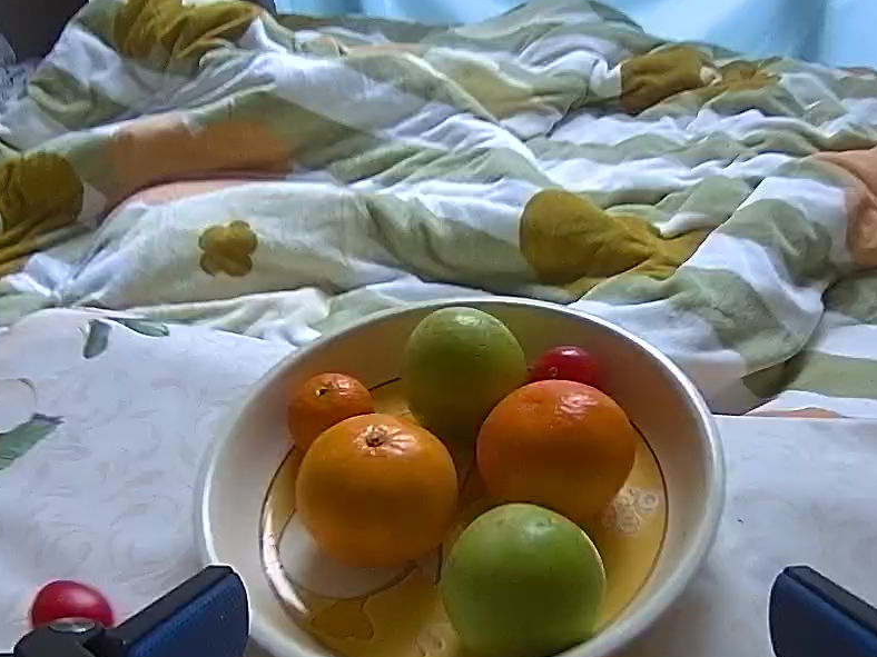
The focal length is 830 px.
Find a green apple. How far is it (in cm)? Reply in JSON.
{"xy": [524, 576], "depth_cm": 24.5}
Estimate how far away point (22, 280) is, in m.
0.851
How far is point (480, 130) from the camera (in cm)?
89.4
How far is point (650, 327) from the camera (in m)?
0.583
